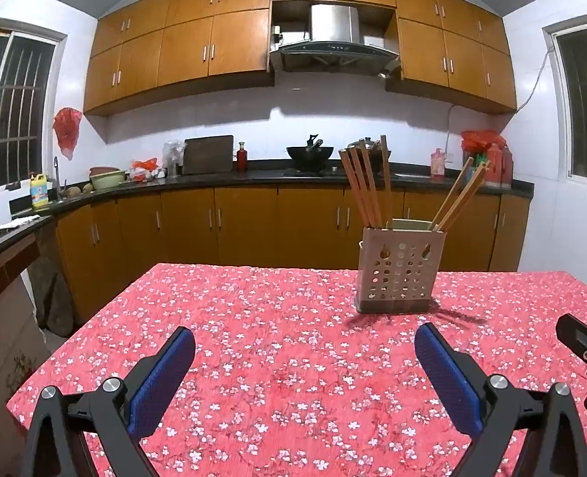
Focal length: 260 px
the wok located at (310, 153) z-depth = 1.61 meters
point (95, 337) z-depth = 0.31 meters
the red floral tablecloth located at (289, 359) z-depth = 0.31 meters
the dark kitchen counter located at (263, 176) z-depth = 1.60 meters
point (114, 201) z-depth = 1.52 meters
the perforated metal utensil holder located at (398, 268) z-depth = 0.38 meters
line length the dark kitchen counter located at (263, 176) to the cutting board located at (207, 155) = 0.67 meters
